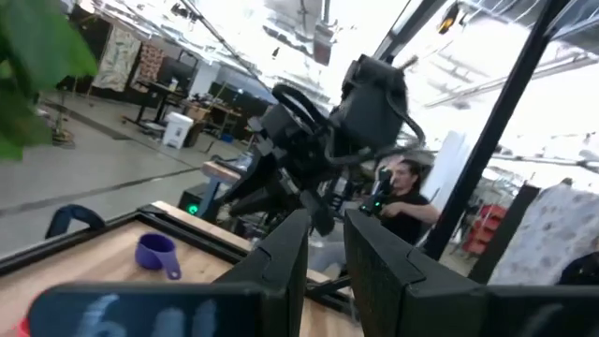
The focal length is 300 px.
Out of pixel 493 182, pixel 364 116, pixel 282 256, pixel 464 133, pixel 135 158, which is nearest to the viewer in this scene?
pixel 282 256

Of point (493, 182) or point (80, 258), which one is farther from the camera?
point (493, 182)

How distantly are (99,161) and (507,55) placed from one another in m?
4.95

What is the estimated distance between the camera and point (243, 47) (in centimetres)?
538.0

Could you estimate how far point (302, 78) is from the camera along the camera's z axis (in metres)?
5.51

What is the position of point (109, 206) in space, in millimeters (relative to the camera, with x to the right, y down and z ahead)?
(-1706, 313, 2668)

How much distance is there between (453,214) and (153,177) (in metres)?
3.87

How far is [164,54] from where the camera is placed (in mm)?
5373

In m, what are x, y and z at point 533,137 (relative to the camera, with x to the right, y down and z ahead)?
(3.533, -0.518, 4.572)

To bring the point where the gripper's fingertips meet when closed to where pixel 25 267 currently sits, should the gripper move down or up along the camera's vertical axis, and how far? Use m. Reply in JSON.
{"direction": "down", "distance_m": 0.137}

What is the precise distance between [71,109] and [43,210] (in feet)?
11.74

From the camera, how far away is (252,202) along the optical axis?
1.164 ft

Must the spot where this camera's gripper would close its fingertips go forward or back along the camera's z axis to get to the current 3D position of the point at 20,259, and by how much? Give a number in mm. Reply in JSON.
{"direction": "forward", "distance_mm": 364}

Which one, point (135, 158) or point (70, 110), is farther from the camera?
point (70, 110)

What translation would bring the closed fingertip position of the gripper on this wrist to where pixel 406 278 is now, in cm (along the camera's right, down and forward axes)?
(1.1, 0.3, -4.9)

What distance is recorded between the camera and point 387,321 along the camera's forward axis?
67mm

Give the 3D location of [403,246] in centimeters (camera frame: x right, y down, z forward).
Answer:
(2.6, 1.9, 7.7)

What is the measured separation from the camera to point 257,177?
376mm

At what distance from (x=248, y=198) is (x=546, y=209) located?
140.84 inches

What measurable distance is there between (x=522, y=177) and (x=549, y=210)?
83.06 inches

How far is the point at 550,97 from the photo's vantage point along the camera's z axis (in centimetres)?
351.4

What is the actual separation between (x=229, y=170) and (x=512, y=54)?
344.3cm

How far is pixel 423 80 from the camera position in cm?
478.8

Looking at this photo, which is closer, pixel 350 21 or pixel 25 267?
pixel 25 267

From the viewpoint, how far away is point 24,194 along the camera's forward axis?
2.33 meters

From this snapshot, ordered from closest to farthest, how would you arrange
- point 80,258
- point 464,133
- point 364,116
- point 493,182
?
point 364,116, point 80,258, point 464,133, point 493,182

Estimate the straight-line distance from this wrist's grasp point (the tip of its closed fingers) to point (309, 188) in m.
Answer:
0.21
